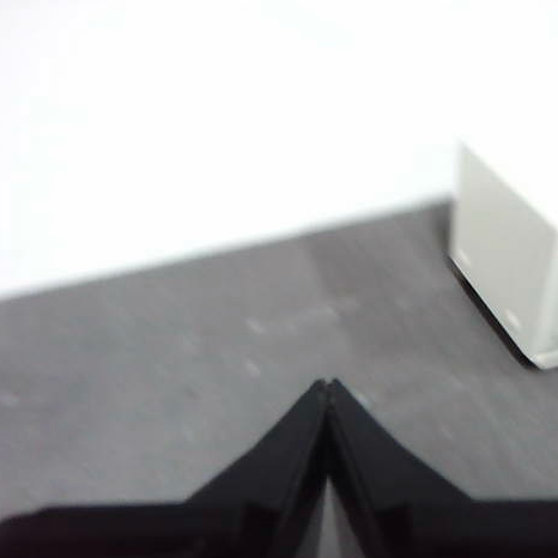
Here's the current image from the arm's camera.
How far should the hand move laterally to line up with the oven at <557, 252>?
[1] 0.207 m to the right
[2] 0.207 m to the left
1
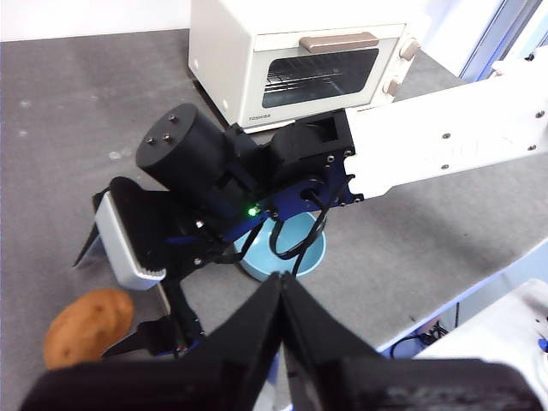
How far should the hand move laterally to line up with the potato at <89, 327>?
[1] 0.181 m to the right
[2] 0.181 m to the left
2
